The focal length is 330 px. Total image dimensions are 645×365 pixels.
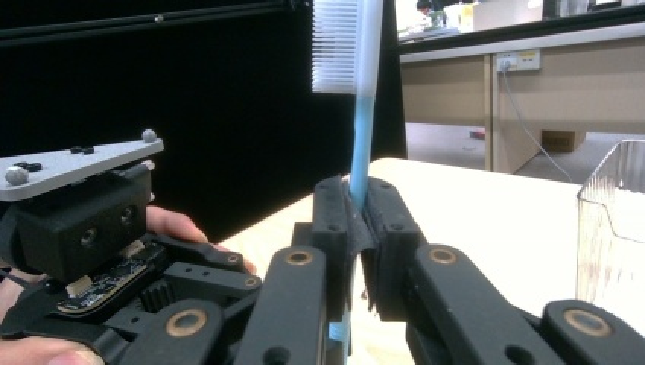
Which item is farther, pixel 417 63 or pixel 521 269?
pixel 417 63

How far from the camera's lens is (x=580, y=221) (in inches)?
8.58

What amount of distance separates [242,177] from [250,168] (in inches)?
1.86

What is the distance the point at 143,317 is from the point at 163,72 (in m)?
1.101

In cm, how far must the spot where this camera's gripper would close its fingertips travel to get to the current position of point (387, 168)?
49.8

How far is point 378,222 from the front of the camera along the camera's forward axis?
3.35 inches

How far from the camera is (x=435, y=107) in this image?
1.795m

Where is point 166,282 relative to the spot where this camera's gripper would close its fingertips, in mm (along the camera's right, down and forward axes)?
(-81, 37, 40)

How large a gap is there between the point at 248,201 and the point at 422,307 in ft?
4.297

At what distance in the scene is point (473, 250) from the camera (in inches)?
13.61

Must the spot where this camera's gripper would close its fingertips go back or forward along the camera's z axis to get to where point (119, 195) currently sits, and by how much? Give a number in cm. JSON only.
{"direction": "forward", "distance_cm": 2.8}

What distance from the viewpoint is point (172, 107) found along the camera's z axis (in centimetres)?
108.5

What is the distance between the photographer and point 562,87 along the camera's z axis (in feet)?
4.362

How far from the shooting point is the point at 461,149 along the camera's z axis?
2.252 m

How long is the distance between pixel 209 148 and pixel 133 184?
3.617ft

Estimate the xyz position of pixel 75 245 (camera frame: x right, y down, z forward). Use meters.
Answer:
(-0.095, 0.024, 0.126)

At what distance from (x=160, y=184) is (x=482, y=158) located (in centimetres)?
181.7

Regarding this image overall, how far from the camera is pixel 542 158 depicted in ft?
6.254

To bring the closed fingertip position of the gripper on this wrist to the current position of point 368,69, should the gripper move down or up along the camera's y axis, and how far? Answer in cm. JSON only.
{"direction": "up", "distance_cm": 3.8}

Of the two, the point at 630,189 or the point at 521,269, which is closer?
the point at 630,189

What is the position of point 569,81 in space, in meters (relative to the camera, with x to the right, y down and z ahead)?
(0.989, -0.407, 1.303)

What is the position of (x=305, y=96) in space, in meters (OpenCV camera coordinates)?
(-0.071, -0.375, 1.422)

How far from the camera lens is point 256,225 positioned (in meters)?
0.498

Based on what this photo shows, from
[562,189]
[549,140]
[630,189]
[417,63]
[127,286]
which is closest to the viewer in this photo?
[127,286]

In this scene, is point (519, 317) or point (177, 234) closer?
point (519, 317)

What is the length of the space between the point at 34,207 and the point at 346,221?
11.8 centimetres

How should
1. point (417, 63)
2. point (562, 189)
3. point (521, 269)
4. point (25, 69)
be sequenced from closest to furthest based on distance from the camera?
point (521, 269) < point (562, 189) < point (25, 69) < point (417, 63)
